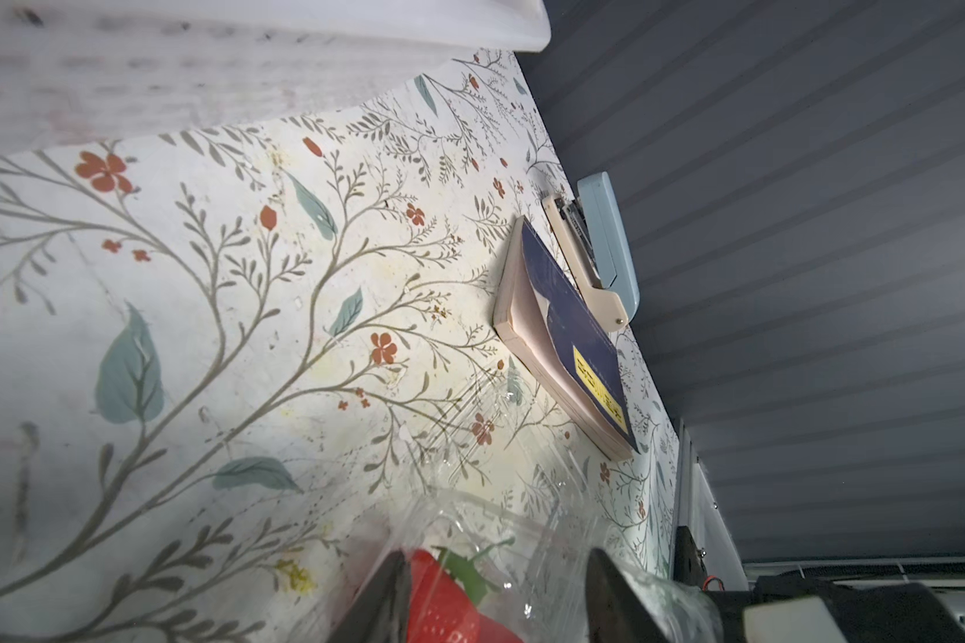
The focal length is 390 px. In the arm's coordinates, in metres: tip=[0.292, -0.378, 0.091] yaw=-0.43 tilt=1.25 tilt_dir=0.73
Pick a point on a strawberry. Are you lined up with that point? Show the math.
Strawberry: pixel (442, 629)
Spot straight below the gripper: (328, 586)
Error right in the picture ≈ 0.017 m
Error up in the picture ≈ -0.011 m
Picture right, in the arm's axes = (cos(yaw), sin(yaw)) = (cos(-0.43), sin(-0.43)) = (0.909, -0.417)
Picture up, in the arm's axes = (-sin(yaw), cos(yaw)) = (0.417, 0.909)
Move = error right × picture right + error up × picture up = 0.017 × (0.909, -0.417) + (-0.011) × (0.417, 0.909) = (0.011, -0.017) m
Target = tip + move = (0.292, -0.378) + (0.011, -0.017) = (0.303, -0.395) m
Length of the move = √(0.011² + (-0.017)²) = 0.02025 m
Lined up (within 0.02 m)? 0.02025 ≥ 0.02, so no
